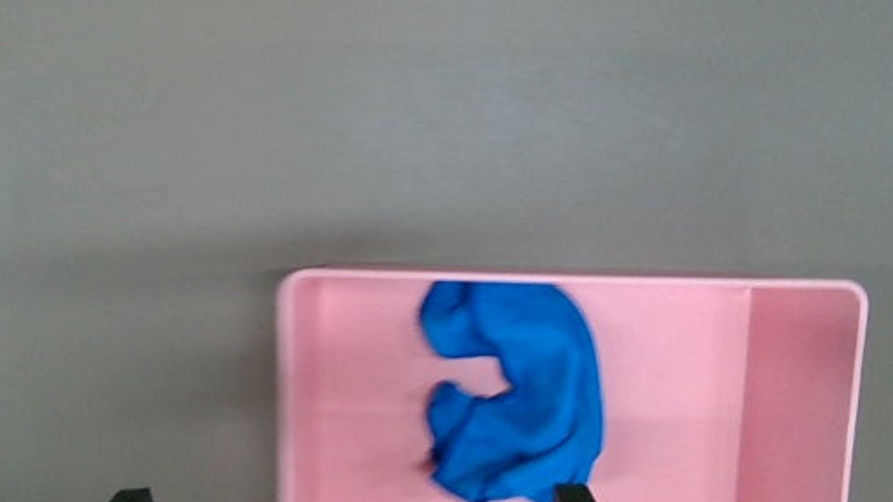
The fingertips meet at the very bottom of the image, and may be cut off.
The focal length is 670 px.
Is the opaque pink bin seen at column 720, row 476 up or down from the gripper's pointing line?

down

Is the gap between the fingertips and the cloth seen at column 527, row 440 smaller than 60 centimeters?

yes

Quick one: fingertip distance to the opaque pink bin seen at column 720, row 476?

41.4 centimeters

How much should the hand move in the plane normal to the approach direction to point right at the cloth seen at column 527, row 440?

right by 9.5 centimeters, down by 9.0 centimeters

